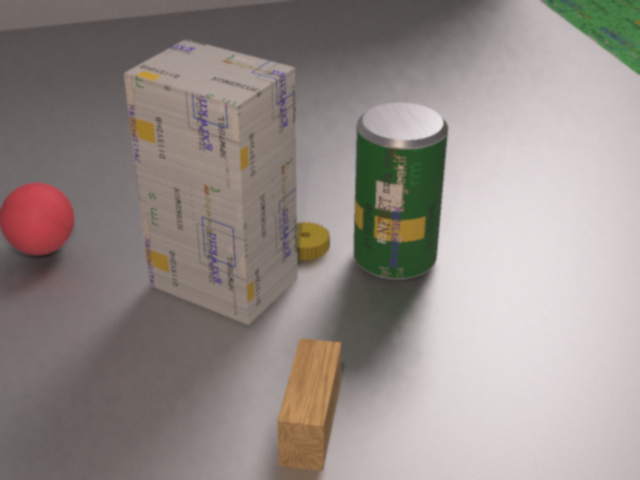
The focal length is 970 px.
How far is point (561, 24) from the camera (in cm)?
116.9
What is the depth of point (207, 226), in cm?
66.7
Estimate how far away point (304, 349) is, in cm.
61.8
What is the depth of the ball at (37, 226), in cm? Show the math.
Physical span ≈ 5.5 cm
Endpoints: (37, 183), (37, 254)
Span in pixels = 254 - 183 = 71 px
Depth = focal length × physical span / span in pixels = 970 × 5.5 / 71 = 75.1 cm
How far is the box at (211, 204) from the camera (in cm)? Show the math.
Physical span ≈ 19.1 cm
Endpoints: (208, 45), (214, 311)
Span in pixels = √((214 - 208)² + (311 - 45)²) = 266 px
Depth = focal length × physical span / span in pixels = 970 × 19.1 / 266 = 69.7 cm
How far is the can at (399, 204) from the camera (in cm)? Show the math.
Physical span ≈ 13.2 cm
Endpoints: (398, 279), (402, 103)
Span in pixels = √((402 - 398)² + (279 - 103)²) = 176 px
Depth = focal length × physical span / span in pixels = 970 × 13.2 / 176 = 72.8 cm
